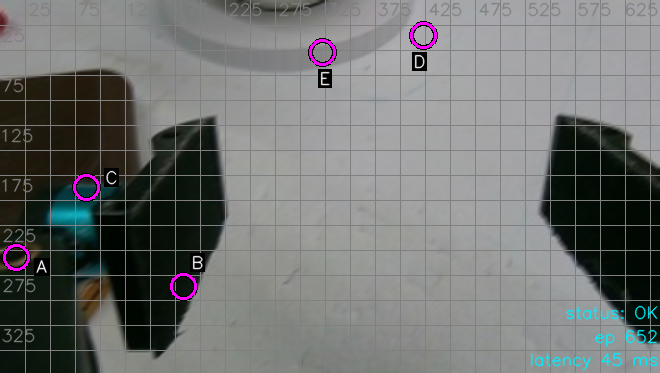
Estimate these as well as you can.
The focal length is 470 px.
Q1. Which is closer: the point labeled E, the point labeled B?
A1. the point labeled B

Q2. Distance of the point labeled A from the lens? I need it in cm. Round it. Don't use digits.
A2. seven centimetres

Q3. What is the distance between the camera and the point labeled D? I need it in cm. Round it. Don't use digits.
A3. twenty-eight centimetres

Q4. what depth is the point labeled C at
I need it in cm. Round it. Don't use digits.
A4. nine centimetres

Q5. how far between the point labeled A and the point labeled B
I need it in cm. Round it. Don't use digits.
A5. three centimetres

